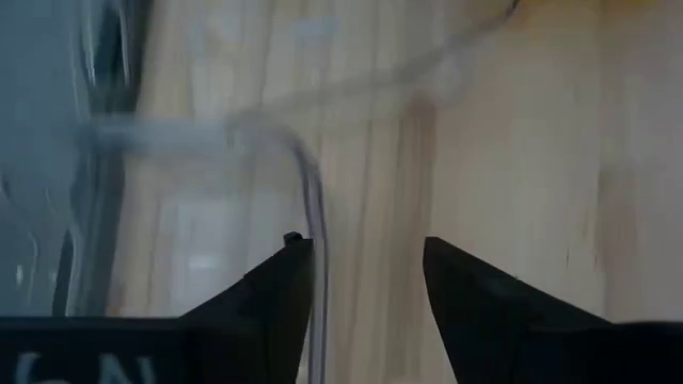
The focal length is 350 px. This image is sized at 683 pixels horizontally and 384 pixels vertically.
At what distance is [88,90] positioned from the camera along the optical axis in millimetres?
310

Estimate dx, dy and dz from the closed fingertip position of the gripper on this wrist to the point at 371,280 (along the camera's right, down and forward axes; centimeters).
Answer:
(1.0, 4.2, 13.8)

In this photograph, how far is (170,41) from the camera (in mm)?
309

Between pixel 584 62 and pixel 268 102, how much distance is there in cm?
23.3

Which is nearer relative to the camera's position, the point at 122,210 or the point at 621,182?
the point at 621,182

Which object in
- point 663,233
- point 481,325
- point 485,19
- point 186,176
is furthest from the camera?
point 186,176

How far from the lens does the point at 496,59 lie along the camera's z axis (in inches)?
9.81

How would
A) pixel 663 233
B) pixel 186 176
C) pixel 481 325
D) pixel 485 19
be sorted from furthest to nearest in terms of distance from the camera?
pixel 186 176 > pixel 485 19 > pixel 663 233 > pixel 481 325

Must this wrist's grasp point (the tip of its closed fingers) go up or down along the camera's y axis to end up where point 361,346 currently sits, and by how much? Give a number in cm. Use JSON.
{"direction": "down", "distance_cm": 8.8}

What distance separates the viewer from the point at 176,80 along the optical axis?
30.2 cm

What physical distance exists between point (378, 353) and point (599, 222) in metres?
0.171

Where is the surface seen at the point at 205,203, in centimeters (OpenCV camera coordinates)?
(-11.3, 0.6, 28.2)

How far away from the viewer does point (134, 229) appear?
291 millimetres

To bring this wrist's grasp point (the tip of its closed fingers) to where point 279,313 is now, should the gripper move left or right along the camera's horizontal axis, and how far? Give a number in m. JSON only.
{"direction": "left", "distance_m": 0.022}

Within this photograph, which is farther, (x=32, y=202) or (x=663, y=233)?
(x=32, y=202)

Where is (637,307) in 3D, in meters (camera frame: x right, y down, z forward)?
(0.183, 0.070, 0.213)

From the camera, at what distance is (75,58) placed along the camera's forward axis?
1.034 ft

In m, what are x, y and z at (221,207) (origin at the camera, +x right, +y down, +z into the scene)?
(-0.099, 0.010, 0.279)

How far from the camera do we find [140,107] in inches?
12.03

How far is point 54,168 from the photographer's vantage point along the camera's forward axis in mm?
302

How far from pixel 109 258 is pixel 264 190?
0.149 metres

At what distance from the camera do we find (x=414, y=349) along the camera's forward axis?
0.777ft

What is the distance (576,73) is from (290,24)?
0.220 meters

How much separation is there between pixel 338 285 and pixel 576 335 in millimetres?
211

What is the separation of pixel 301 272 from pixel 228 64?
0.866 ft

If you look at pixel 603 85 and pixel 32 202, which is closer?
pixel 603 85

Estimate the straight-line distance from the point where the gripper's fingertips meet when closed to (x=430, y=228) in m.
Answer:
0.144
